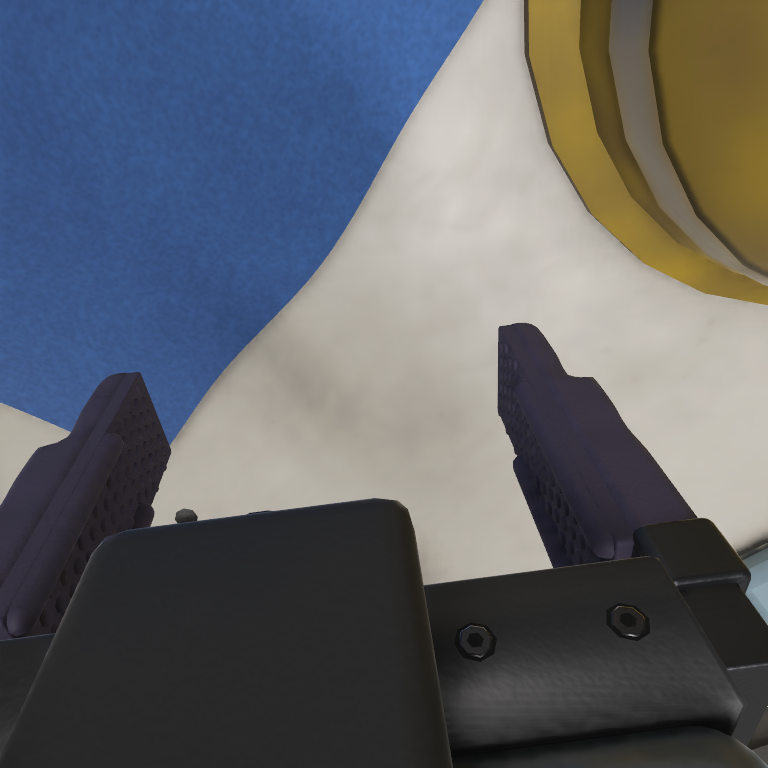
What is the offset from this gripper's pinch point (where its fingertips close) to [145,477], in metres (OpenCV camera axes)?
(-0.044, 0.022, -0.015)

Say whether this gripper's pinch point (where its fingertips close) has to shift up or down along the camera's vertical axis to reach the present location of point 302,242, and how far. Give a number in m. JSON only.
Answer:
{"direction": "up", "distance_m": 0.065}

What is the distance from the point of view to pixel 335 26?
0.686 ft

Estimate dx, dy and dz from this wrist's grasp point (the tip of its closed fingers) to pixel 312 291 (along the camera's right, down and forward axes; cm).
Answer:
(-1.9, -4.6, 11.3)

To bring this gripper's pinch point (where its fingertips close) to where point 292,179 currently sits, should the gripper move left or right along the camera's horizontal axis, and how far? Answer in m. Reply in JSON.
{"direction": "left", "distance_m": 0.023}

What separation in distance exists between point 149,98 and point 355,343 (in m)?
0.136

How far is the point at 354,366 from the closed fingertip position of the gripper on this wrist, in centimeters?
13.7

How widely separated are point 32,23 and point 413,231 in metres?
0.161

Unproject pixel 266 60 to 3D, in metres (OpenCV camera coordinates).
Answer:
(-0.044, -0.122, 0.214)

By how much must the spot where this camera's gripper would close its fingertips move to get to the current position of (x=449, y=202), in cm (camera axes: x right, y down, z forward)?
(4.5, -8.3, 9.5)

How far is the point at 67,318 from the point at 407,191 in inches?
6.58

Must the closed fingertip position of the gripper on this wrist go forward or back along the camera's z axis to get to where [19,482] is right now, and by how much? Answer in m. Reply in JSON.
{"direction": "back", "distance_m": 0.044}

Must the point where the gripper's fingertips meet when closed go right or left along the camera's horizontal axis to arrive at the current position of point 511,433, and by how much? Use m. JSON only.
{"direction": "right", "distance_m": 0.049}

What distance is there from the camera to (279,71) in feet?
0.708

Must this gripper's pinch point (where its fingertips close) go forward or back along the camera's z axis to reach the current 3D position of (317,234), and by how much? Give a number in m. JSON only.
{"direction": "forward", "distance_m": 0.093}

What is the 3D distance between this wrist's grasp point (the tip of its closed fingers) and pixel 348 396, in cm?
14.7

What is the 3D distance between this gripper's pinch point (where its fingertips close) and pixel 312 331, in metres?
0.129

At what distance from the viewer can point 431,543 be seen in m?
0.372

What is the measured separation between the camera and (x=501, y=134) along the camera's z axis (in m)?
0.239

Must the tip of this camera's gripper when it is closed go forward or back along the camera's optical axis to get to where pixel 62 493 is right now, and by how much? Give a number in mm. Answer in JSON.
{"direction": "back", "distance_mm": 47}
